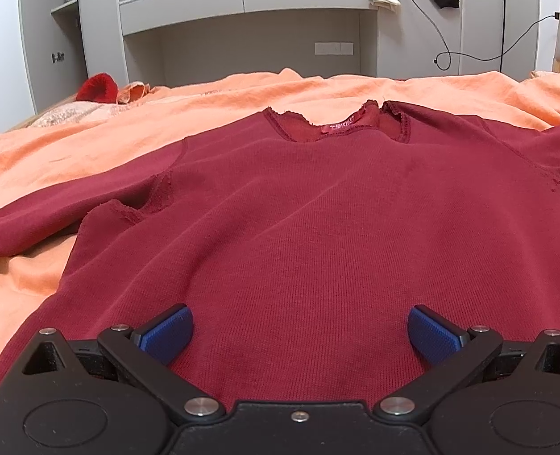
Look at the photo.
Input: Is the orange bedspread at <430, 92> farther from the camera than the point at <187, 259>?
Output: Yes.
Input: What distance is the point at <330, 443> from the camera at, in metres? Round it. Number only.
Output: 0.05
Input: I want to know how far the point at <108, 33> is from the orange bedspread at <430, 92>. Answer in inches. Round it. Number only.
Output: 67
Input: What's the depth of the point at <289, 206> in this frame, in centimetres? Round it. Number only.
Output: 21
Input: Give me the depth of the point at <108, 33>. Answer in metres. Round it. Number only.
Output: 1.40
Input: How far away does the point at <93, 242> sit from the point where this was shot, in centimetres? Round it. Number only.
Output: 18
